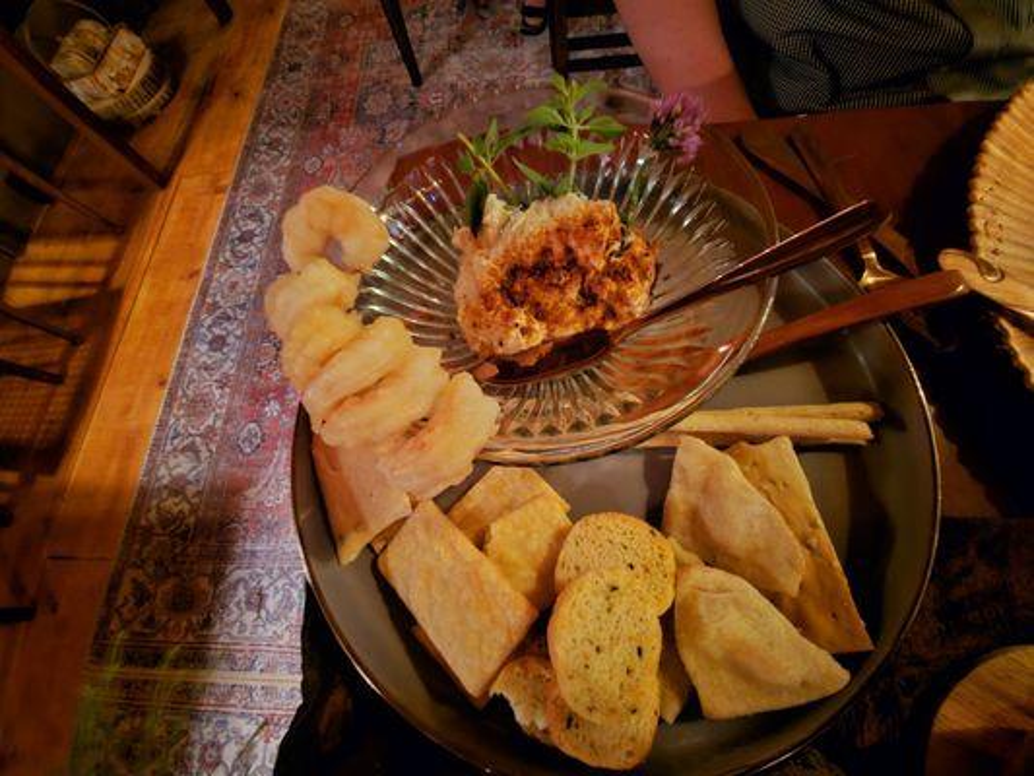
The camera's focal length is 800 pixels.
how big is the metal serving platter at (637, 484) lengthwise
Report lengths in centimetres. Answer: Roughly 28.7 centimetres
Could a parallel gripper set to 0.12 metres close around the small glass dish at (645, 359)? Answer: No
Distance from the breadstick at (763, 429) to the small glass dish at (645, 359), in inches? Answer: Roughly 2.7 inches
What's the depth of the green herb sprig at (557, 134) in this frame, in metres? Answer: Roughly 0.390 metres
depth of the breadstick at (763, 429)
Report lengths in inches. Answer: Roughly 15.1 inches
